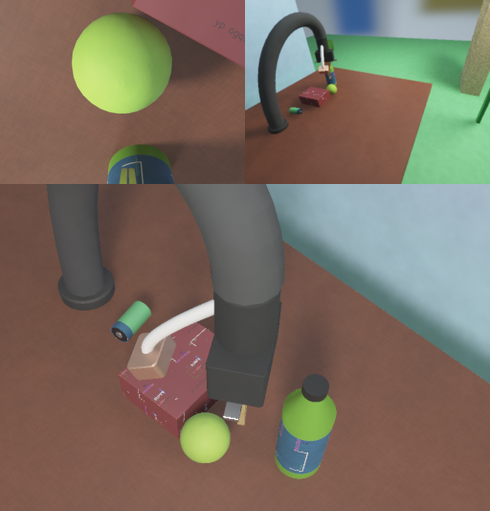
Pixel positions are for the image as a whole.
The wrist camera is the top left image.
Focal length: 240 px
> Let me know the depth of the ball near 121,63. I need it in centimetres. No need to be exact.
Somewhere near 13 cm.
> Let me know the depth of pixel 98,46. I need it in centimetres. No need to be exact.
Somewhere near 13 cm.
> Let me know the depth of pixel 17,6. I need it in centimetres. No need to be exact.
Somewhere near 18 cm.
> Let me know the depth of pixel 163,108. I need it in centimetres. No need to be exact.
Somewhere near 21 cm.
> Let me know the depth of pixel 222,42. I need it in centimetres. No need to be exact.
Somewhere near 13 cm.
